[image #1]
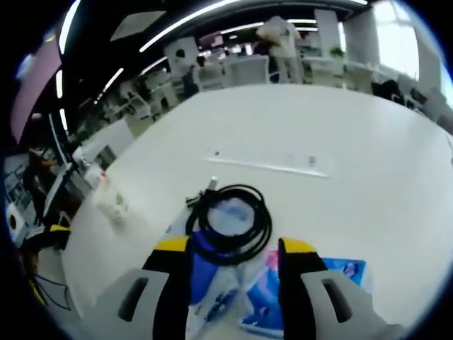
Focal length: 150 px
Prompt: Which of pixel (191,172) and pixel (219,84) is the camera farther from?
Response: Pixel (219,84)

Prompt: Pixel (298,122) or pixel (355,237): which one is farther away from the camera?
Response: Pixel (298,122)

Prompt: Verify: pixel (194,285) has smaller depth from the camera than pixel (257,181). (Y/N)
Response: Y

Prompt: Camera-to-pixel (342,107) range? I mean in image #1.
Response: 37 cm

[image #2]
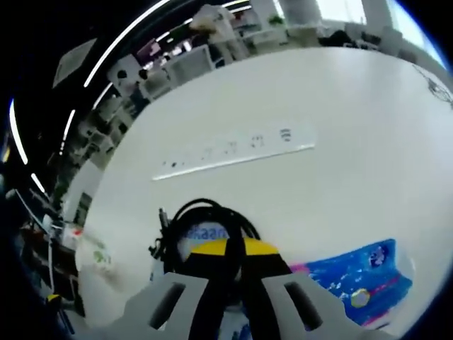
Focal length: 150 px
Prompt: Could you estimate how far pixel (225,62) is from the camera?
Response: 179 cm

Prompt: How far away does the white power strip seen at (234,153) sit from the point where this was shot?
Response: 22 cm

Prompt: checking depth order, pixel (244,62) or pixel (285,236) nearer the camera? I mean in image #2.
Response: Pixel (285,236)

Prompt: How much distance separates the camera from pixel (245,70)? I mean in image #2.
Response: 43 cm

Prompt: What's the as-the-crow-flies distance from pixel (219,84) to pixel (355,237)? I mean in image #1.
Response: 277 cm

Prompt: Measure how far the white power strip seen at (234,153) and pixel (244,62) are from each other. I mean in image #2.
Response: 52 cm

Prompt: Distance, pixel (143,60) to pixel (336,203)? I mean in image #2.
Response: 369 cm

